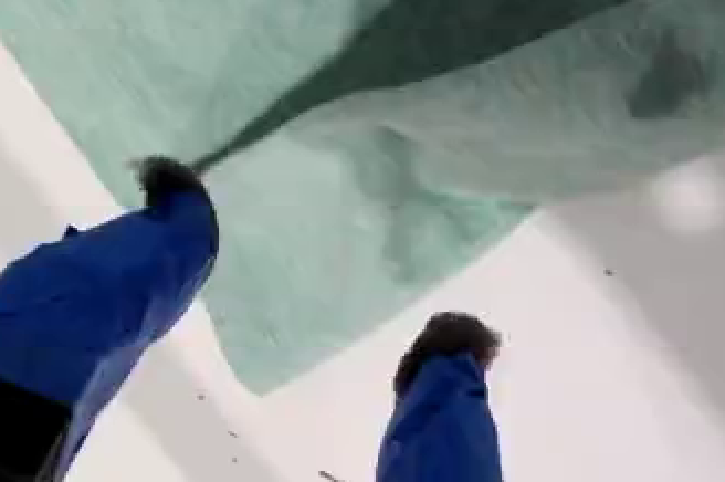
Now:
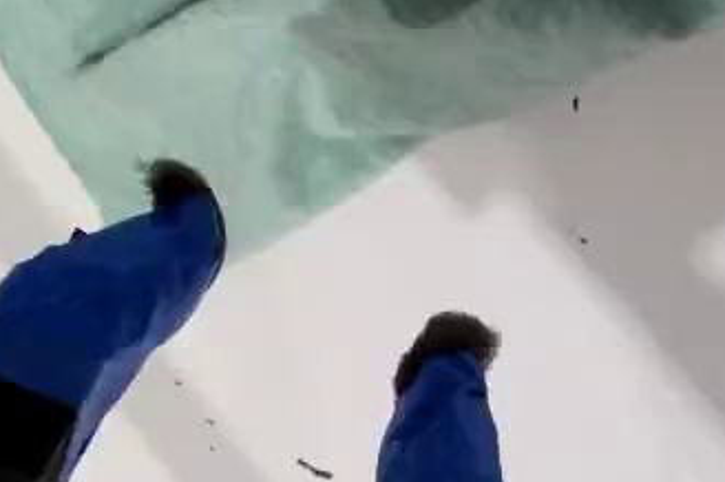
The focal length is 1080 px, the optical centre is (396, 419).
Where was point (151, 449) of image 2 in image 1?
[171, 460]
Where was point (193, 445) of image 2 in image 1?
[214, 456]
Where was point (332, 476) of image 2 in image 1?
out of view
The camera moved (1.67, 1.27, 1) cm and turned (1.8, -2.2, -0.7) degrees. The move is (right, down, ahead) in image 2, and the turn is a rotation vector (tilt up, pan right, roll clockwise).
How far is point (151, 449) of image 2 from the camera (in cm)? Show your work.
Same point in image 1: (171, 460)
Lens distortion: small
Corrected for the turn = (171, 460) rotated by (-1.8, 2.2, 0.7) degrees = (213, 491)
Parallax in x = 213 − 151 = 62 px
Pixels from centre = 213 − 396 = -183 px
Depth = (focal length × move right − pixels from centre × move ahead) / parallax = (1080 × 1.67 − (-183) × 1) / 62 = (1803.6 − (-183)) / 62 = 1986.6 / 62 = 32.0 cm
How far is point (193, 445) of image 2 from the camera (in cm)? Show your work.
Same point in image 1: (214, 456)
Lens distortion: small
Corrected for the turn = (214, 456) rotated by (-1.8, 2.2, 0.7) degrees = (256, 488)
Parallax in x = 256 − 193 = 63 px
Pixels from centre = 256 − 396 = -140 px
Depth = (focal length × move right − pixels from centre × move ahead) / parallax = (1080 × 1.67 − (-140) × 1) / 63 = (1803.6 − (-140)) / 63 = 1943.6 / 63 = 30.9 cm
